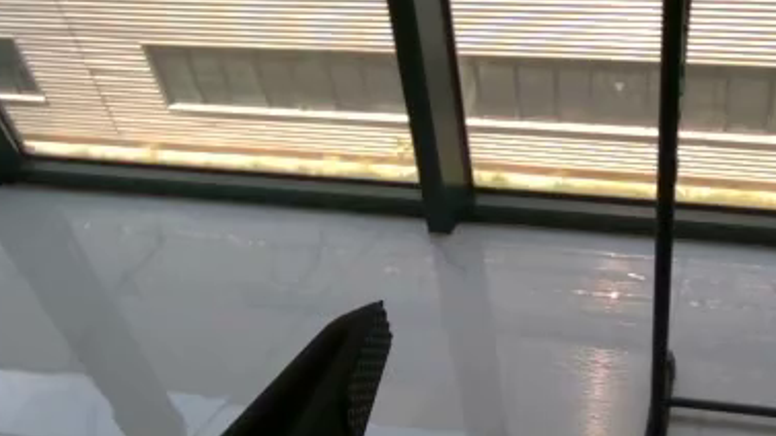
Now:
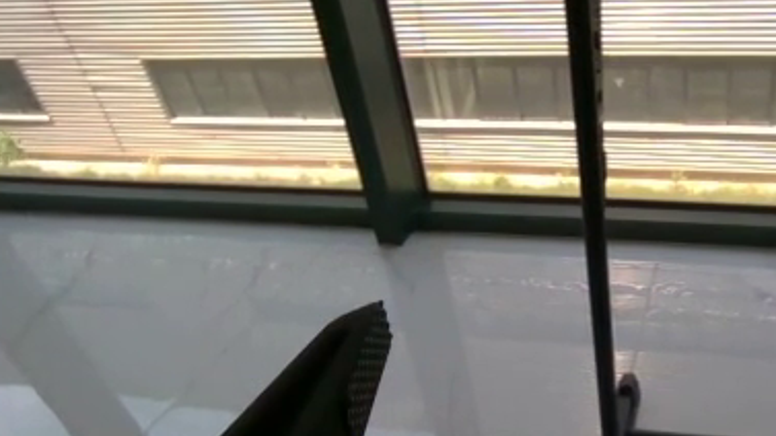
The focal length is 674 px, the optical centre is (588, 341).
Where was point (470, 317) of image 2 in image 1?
[520, 299]
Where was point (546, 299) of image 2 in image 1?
[587, 285]
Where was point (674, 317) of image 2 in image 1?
[702, 305]
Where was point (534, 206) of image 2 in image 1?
[565, 203]
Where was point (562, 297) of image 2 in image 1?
[602, 284]
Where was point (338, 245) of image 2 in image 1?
[392, 233]
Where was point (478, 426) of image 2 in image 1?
[536, 392]
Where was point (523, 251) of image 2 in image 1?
[563, 243]
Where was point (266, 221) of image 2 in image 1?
[323, 206]
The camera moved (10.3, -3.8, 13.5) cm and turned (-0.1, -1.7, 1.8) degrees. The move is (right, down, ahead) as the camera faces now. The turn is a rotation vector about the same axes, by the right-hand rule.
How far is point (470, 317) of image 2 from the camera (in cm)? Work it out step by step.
In image 1: (520, 299)
Lens distortion: small
With the camera's turn undone = (520, 299) rotated by (0.1, 1.7, -1.8) degrees = (539, 300)
Disparity in x = 539 - 470 = 69 px
Pixels from centre = 539 - 588 = -49 px
Depth = (focal length * move right - pixels from centre * move ahead) / disparity = (674 * 10.3 - (-49) * 13.5) / 69 = (6942.2 - (-661.5)) / 69 = 7603.7 / 69 = 110.2 cm
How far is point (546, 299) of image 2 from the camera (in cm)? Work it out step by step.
In image 1: (587, 285)
Lens distortion: small
With the camera's turn undone = (587, 285) rotated by (0.1, 1.7, -1.8) degrees = (605, 284)
Disparity in x = 605 - 546 = 59 px
Pixels from centre = 605 - 588 = 17 px
Depth = (focal length * move right - pixels from centre * move ahead) / disparity = (674 * 10.3 - 17 * 13.5) / 59 = (6942.2 - 229.5) / 59 = 6712.7 / 59 = 113.8 cm
